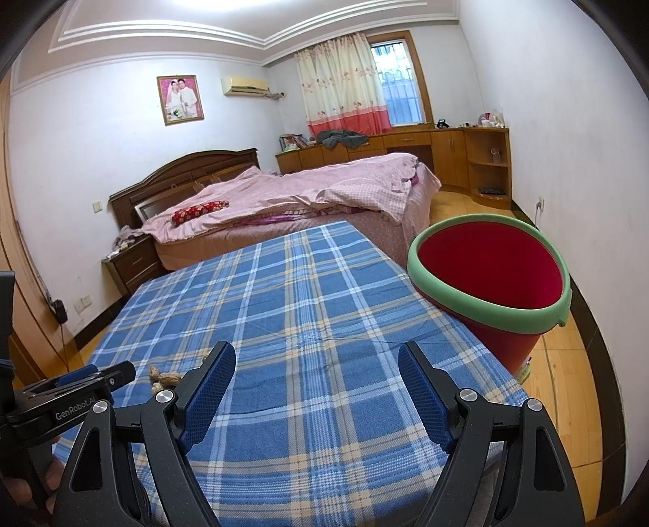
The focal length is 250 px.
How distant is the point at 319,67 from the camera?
2727 mm

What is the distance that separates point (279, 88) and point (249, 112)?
844mm

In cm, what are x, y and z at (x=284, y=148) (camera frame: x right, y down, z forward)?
(-55.2, -205.7, 361.3)

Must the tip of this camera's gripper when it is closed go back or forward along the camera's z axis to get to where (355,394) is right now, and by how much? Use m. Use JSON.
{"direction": "forward", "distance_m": 0.054}

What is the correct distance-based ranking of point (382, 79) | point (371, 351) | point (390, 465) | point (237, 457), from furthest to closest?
point (382, 79) → point (371, 351) → point (237, 457) → point (390, 465)

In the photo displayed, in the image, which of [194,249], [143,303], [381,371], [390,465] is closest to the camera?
[390,465]

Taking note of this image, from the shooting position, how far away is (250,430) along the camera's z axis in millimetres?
170

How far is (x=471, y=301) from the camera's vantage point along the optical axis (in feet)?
0.689

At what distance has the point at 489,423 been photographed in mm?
54

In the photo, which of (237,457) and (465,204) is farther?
(465,204)

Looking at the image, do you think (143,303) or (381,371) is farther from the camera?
(143,303)

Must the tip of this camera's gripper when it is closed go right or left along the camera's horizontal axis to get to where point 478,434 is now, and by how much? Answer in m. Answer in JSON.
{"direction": "right", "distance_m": 0.045}

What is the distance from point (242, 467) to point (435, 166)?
128.31 inches

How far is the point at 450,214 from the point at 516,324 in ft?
7.159

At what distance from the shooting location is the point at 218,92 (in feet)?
7.756

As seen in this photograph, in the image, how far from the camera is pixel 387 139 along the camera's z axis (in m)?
2.760

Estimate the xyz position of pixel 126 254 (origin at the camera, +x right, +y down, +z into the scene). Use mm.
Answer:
(-1451, -173, 1481)

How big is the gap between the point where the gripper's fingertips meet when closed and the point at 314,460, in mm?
90

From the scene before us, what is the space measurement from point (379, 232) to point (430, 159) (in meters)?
2.523

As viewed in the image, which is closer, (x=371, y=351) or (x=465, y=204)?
(x=371, y=351)

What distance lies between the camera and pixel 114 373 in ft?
0.444

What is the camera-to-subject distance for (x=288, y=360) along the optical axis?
0.234m

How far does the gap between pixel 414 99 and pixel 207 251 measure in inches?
132.10

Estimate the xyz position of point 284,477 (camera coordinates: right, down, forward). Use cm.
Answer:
(-2.3, 13.7, 13.0)

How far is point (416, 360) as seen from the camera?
3.66 inches

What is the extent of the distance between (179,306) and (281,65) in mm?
4306

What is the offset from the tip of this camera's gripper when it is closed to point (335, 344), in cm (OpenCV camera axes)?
(1.5, 2.9, 10.9)
